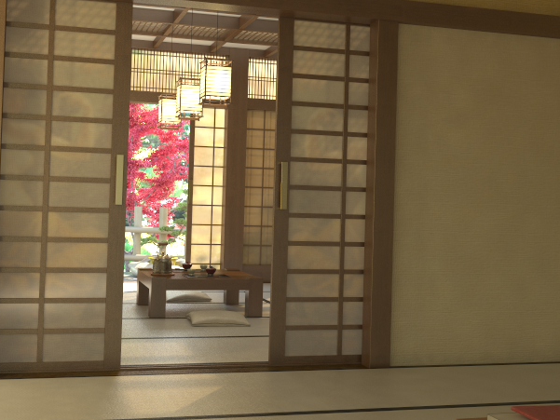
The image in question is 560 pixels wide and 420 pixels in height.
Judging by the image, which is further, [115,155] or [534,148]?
[534,148]

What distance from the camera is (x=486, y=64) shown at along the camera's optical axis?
5564 millimetres

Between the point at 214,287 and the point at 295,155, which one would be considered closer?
the point at 295,155

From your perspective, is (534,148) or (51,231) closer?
(51,231)

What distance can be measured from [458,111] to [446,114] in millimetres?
91

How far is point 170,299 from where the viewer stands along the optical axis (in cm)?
829

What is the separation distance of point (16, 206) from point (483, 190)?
300 centimetres

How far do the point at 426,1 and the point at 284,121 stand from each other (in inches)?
49.1

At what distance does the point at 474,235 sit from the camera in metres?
5.55

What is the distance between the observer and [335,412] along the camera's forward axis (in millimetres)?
4118

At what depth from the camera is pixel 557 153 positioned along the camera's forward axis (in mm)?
5729

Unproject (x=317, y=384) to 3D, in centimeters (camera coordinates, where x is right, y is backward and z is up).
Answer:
(21, -474, -99)

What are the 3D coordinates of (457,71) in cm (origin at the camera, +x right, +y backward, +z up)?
(119, -550, 93)

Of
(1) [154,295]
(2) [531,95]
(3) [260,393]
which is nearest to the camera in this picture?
(3) [260,393]

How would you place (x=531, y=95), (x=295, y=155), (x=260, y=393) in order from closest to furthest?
(x=260, y=393)
(x=295, y=155)
(x=531, y=95)

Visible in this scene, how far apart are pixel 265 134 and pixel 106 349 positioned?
19.8 ft

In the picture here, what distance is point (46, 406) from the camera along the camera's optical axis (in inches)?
159

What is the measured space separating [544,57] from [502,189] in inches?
38.3

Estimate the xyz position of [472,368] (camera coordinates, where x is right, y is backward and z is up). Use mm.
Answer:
(1236, -5357, -1014)

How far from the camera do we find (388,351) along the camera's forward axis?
5329 millimetres

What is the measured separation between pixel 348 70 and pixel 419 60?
47cm

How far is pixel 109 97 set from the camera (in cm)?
497

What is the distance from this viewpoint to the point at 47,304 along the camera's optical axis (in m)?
4.89
